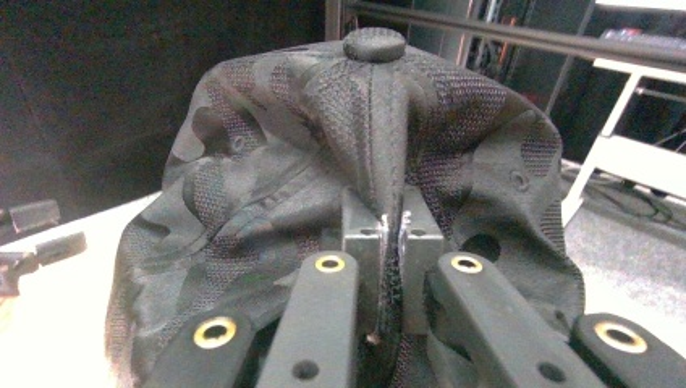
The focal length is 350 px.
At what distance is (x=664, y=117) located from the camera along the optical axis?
1.480m

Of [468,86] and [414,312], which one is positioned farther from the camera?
[468,86]

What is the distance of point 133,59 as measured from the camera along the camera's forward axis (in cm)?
103.9

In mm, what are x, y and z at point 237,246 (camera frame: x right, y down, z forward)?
(-36, 18, 119)

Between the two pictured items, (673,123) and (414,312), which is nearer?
(414,312)

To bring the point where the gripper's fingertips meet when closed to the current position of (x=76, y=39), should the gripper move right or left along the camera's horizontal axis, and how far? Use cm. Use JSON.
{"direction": "left", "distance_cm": 70.9}

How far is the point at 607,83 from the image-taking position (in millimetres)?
1683

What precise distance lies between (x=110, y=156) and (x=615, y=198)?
7.265 feet

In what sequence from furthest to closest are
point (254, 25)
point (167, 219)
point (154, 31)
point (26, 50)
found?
1. point (254, 25)
2. point (154, 31)
3. point (26, 50)
4. point (167, 219)

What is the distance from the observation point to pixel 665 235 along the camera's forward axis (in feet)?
5.039

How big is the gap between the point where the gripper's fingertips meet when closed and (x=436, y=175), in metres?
0.030

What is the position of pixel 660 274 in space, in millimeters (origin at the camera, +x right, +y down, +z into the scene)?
(1230, 311, 1349)

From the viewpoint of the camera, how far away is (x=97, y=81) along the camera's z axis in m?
0.996

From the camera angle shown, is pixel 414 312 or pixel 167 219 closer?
pixel 414 312

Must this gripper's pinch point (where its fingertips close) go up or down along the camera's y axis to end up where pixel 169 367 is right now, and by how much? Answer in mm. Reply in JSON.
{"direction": "down", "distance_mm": 19}

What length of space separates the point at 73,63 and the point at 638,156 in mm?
1948

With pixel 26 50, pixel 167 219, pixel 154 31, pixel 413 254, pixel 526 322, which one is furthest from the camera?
pixel 154 31

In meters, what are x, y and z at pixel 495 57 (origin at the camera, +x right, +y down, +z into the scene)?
(0.750, -0.666, 1.710)

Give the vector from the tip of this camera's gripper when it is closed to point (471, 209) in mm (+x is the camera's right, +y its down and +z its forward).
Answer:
(38, -1, 15)

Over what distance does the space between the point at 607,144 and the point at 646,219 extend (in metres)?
0.519

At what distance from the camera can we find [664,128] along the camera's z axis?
149.3 cm

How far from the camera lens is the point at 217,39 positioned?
3.956ft

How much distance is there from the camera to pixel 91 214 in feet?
3.766

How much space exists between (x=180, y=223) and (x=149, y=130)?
1.199 metres

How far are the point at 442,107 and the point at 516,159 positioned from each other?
43 millimetres

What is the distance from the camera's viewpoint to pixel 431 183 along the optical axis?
0.408ft

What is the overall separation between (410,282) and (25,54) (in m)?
1.173
